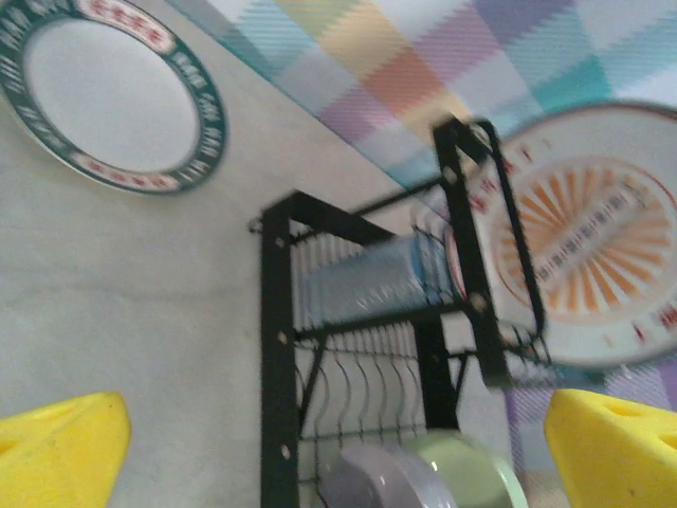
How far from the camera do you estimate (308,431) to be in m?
0.418

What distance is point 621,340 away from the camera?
10.66 inches

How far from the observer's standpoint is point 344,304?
0.434 m

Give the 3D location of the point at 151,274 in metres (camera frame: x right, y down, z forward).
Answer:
(-0.160, 0.017, 0.366)

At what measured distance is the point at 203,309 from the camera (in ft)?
1.289

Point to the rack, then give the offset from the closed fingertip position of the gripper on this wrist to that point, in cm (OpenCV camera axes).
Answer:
(278,318), offset (-5.1, 2.3, 29.5)

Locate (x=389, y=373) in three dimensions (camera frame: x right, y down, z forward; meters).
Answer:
(0.074, 0.152, 0.537)

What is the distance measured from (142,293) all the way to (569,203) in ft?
1.164

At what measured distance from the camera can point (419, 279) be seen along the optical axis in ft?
1.262

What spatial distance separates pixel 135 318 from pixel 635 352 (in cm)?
36.6

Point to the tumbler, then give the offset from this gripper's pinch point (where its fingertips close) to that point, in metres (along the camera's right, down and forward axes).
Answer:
(365, 280), offset (0.032, -0.010, 0.325)

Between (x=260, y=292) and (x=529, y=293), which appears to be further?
(x=260, y=292)

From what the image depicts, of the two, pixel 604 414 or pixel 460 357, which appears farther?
pixel 460 357

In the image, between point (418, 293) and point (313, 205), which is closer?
point (418, 293)

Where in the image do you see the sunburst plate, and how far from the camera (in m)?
(591, 245), 0.301 m

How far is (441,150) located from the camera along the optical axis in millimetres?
312

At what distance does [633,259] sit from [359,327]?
19.8cm

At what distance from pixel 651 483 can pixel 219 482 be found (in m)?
0.361

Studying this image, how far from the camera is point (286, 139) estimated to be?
560mm

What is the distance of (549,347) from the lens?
0.292 m
